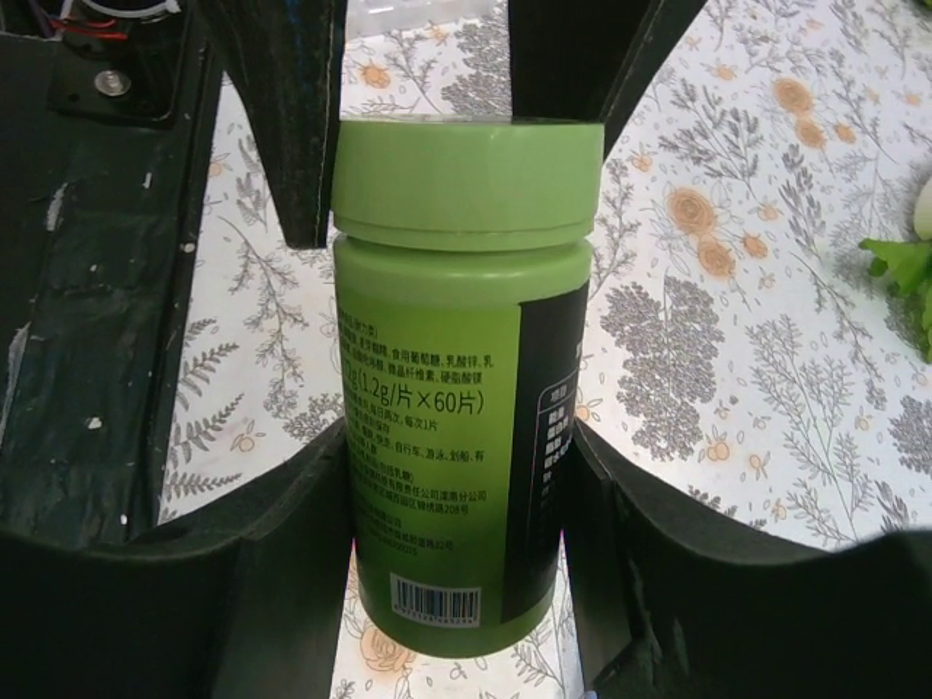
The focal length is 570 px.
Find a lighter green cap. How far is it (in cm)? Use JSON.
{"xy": [428, 182], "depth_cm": 8.6}
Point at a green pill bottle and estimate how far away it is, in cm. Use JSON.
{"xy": [463, 217], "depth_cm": 8.7}
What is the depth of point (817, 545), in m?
0.353
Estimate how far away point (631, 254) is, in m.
0.398
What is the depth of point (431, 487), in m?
0.106
